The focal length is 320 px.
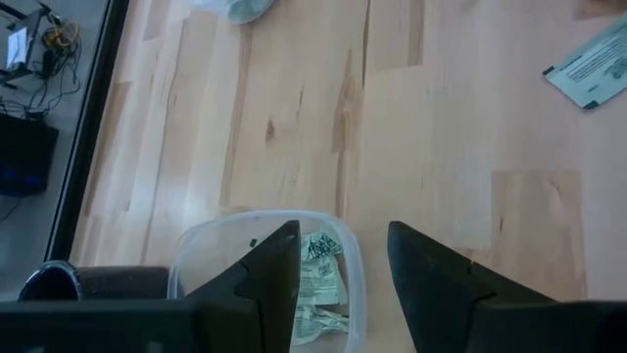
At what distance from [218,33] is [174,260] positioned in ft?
0.775

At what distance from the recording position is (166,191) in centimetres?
32.5

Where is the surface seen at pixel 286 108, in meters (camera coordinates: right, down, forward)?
(-0.026, -0.062, 0.276)

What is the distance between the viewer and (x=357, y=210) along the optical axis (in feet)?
0.747

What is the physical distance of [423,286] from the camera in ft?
0.257

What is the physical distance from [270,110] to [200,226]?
12.4cm

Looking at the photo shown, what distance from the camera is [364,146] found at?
235mm

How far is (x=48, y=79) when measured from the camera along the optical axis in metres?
2.486

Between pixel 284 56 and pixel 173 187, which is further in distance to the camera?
pixel 173 187

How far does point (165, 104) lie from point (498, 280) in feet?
1.221

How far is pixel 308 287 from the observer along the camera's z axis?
0.747ft

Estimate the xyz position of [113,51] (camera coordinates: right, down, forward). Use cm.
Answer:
(-27.3, -17.2, 42.2)

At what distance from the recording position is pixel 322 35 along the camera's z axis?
0.274 metres

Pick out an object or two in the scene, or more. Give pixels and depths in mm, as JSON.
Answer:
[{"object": "bin", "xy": [201, 248], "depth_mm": 287}]

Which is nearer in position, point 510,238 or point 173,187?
point 510,238

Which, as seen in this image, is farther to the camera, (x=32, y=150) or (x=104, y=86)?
(x=32, y=150)

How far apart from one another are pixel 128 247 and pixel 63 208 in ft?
0.398

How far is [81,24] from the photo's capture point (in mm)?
2422
